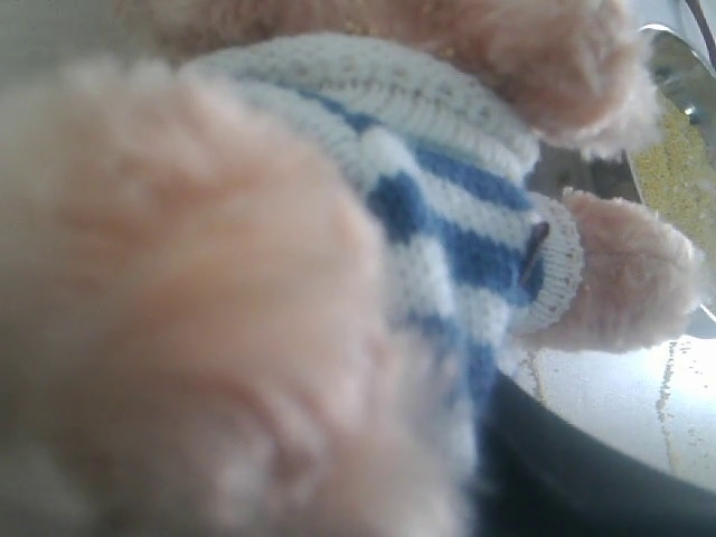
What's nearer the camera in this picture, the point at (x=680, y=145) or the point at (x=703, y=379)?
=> The point at (x=680, y=145) is closer.
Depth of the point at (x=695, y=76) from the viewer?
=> Roughly 27.6 cm.
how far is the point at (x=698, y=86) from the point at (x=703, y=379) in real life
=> They're about 17.0 cm apart.
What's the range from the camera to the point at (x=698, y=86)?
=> Depth: 28.0 cm.
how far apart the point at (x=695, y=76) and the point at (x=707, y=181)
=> Straight line: 5.3 cm.
